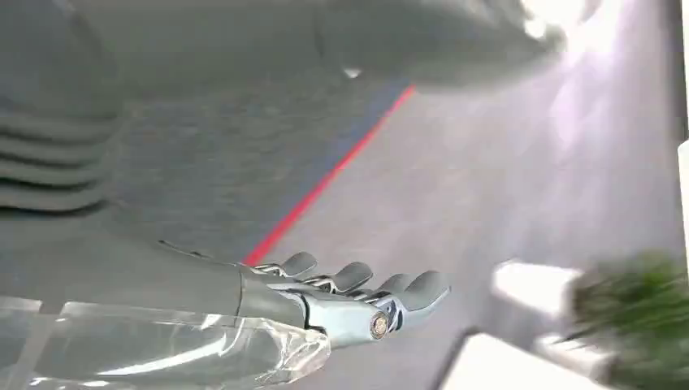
distance from camera to pixel (475,150)	190 cm
proximity winner pixel (389,146) vs pixel (465,274)	Pixel (389,146)
viewer distance to pixel (218,97)	111 cm
